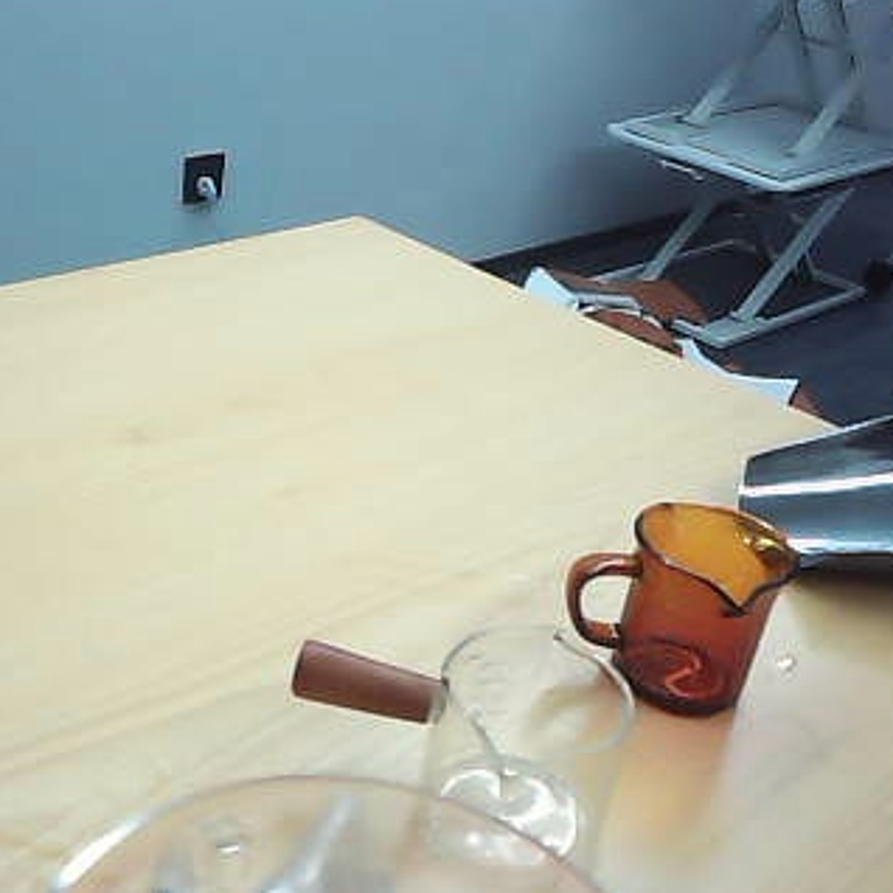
Input: If the picture were rotated 90 degrees clockwise, would the cup appear below or above the brown handle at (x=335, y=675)?
Output: Below.
Input: Suppose the brown handle slid a tiny bit right within the picture. Would its on-screen distance from the cup grow?
Output: No.
